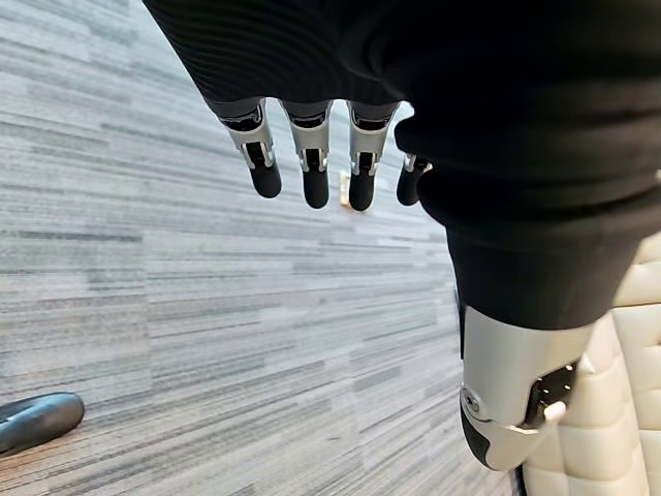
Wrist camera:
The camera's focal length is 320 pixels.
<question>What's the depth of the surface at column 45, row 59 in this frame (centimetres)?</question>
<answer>About 52.3 centimetres.</answer>
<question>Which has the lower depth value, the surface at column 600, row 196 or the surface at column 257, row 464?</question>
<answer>The surface at column 600, row 196.</answer>
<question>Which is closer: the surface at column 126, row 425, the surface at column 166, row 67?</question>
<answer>The surface at column 126, row 425.</answer>
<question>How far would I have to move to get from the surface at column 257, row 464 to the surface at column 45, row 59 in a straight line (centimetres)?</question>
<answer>About 81.7 centimetres.</answer>
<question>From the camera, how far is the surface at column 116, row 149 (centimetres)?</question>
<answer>About 57.1 centimetres.</answer>
